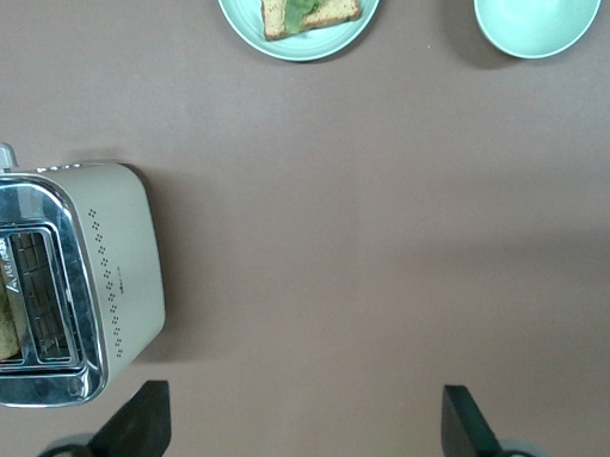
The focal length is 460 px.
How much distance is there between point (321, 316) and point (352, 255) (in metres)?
0.098

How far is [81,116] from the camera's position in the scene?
619 millimetres

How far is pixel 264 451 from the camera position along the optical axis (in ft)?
2.279

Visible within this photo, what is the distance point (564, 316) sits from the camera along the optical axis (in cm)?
60.3

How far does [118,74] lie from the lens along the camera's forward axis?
0.602 meters

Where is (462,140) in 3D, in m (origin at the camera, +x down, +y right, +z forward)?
(-0.111, 0.199, 0.572)

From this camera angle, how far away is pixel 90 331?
48.6 centimetres

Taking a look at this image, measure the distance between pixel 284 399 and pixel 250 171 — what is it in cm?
33.2

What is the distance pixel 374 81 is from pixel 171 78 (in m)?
0.255

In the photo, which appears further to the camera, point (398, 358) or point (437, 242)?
point (398, 358)

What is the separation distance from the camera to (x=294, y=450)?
2.260ft

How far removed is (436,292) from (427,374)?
0.122 m

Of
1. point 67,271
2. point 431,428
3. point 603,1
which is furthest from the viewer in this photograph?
point 431,428

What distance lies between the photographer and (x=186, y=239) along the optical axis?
2.093 ft

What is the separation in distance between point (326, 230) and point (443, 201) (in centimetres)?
15.7

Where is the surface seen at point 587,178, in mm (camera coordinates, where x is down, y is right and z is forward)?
(-64, 360, 564)

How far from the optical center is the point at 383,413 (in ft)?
2.168

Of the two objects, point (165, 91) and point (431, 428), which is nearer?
point (165, 91)

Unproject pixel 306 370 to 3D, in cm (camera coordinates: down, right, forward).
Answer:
(20.3, 0.2, 66.0)

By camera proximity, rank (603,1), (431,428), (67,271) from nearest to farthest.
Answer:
(67,271)
(603,1)
(431,428)

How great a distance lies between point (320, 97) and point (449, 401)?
495mm

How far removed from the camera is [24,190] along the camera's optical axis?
0.456 m
